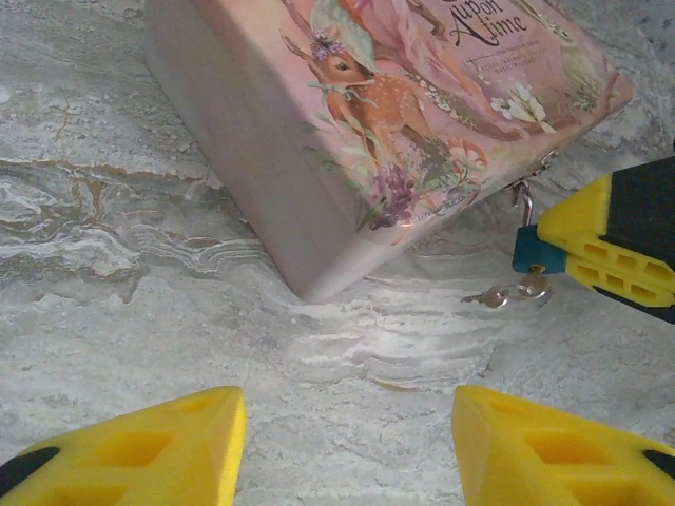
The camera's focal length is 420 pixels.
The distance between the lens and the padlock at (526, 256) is 20.9 centimetres.
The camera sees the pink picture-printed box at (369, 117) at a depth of 15.2 centimetres.
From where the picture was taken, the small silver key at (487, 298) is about 25.4 centimetres away.
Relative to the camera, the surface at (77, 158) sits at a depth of 19.0 centimetres.
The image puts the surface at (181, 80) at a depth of 19.7 centimetres.
